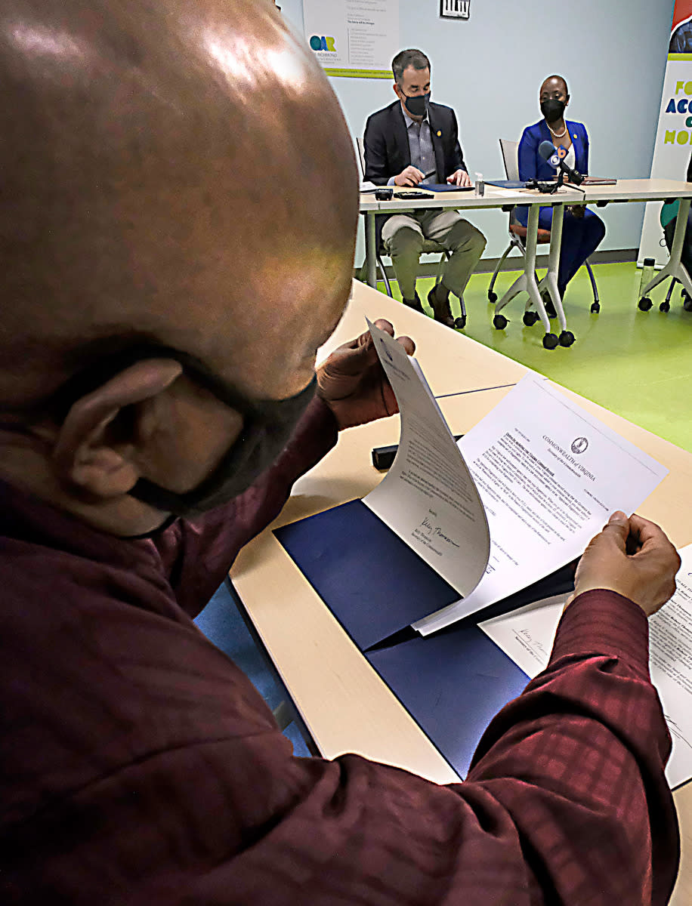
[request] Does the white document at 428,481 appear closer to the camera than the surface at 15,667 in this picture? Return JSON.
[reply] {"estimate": false}
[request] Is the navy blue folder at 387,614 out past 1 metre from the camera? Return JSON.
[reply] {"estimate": false}
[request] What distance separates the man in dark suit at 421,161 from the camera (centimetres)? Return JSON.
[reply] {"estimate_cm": 417.6}
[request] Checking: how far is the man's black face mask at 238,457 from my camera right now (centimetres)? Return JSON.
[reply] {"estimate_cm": 56.5}
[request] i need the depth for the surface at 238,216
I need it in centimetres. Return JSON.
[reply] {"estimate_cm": 49.3}
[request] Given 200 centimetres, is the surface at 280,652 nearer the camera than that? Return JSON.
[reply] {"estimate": true}
